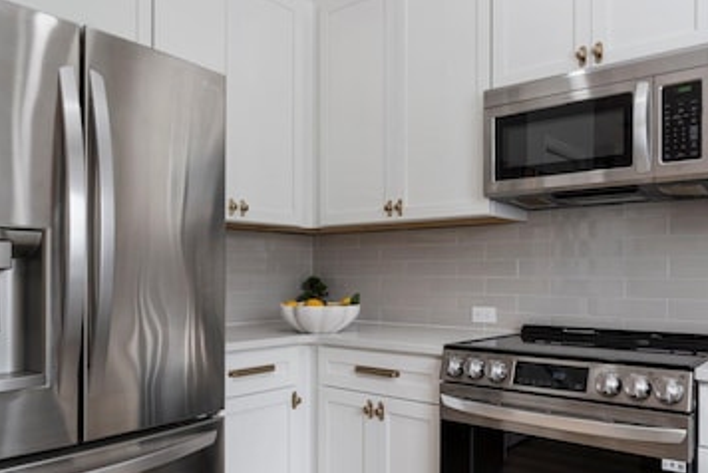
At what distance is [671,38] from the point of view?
1.81 meters

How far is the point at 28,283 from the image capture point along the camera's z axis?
1498 mm

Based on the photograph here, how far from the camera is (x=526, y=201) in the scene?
2.28m

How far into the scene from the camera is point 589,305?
228 cm

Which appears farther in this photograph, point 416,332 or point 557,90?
point 416,332

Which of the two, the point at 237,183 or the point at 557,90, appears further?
the point at 237,183

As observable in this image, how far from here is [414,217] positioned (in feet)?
8.08

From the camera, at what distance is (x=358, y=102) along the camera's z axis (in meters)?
2.70

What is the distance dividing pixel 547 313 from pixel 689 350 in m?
0.62

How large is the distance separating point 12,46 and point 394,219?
1.48 meters

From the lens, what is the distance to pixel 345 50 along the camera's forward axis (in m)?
2.77

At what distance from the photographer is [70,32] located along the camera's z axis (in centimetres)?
158

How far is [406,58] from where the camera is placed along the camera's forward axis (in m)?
2.52

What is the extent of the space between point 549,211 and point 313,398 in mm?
1265

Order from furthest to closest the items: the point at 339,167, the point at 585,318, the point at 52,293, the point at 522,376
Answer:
1. the point at 339,167
2. the point at 585,318
3. the point at 522,376
4. the point at 52,293

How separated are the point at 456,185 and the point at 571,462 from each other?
1.13m

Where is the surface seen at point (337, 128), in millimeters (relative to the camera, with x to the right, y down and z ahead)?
(-70, -486, 2781)

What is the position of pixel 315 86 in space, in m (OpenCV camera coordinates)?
(-0.17, -0.69, 2.89)

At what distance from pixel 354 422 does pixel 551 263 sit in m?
1.04

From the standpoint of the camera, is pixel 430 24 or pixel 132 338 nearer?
pixel 132 338

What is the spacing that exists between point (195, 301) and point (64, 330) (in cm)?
39

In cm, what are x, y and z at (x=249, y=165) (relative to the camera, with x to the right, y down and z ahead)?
(-43, -29, 257)

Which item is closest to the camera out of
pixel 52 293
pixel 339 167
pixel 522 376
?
pixel 52 293
